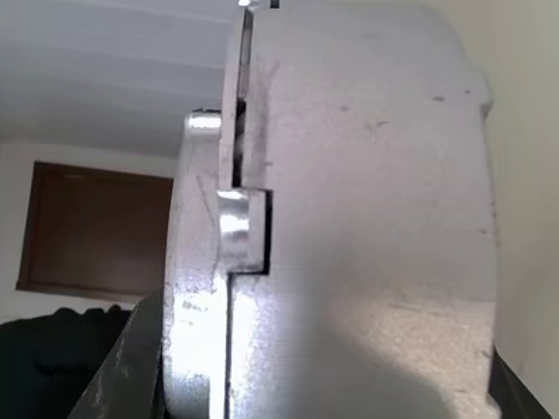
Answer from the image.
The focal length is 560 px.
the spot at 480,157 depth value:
64 mm
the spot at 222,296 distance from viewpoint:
59 mm
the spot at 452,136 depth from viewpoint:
64 mm
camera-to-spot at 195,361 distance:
65 mm
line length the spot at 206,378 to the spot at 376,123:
36 mm
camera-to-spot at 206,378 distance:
65 mm
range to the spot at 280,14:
74 mm
